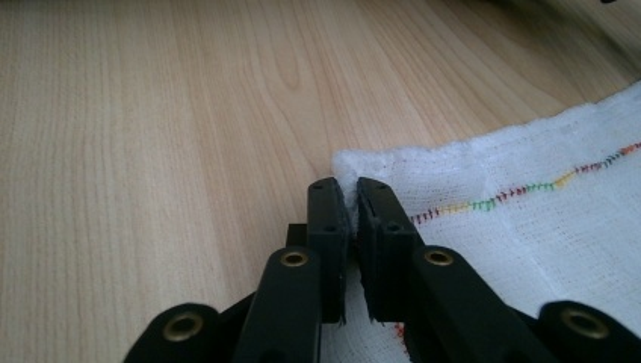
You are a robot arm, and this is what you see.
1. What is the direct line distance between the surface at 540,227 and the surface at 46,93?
7.2 inches
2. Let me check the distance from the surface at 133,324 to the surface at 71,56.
4.4 inches
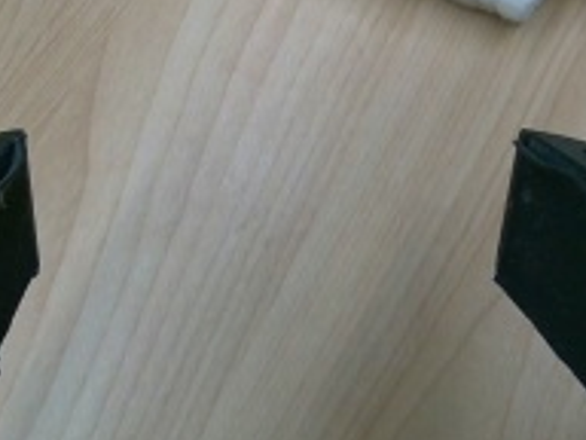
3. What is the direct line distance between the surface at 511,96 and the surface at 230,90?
2.8 inches
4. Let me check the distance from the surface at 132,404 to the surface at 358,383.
2.1 inches
